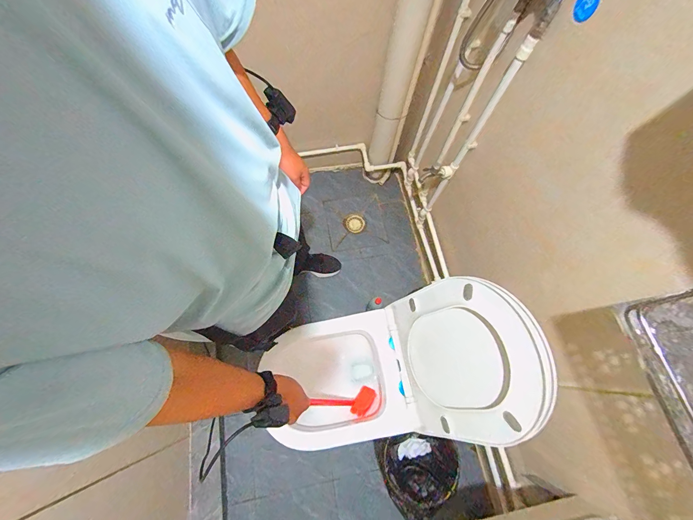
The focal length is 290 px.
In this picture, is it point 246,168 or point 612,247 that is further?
point 612,247

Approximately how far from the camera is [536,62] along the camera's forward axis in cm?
62.4

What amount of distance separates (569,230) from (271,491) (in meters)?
1.304

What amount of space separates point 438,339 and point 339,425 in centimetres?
39.2

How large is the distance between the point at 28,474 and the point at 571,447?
115.5 centimetres

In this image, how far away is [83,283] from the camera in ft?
0.639

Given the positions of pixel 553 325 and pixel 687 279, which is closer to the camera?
pixel 687 279

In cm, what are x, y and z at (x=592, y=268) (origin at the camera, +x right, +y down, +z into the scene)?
(49.8, 1.7, 59.1)

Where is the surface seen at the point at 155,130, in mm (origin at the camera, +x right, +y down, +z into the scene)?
(-131, -89, 201)

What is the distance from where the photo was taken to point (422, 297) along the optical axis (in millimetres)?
764

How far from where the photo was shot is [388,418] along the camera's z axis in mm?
868

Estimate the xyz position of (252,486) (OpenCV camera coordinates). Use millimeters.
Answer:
(-356, 857, 1107)

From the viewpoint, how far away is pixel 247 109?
1.009 feet

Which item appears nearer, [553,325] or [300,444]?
[553,325]

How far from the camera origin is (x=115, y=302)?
22.7cm

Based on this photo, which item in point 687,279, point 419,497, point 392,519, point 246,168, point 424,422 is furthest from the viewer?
point 392,519

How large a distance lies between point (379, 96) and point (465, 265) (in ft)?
2.424

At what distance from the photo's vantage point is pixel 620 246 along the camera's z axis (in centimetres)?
52.8

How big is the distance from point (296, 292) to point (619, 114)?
3.782 ft

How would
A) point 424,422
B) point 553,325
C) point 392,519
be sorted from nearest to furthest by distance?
point 553,325 < point 424,422 < point 392,519

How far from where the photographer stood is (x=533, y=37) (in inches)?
22.71

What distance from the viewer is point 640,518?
0.561 metres

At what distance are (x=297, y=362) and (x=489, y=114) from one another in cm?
95.3
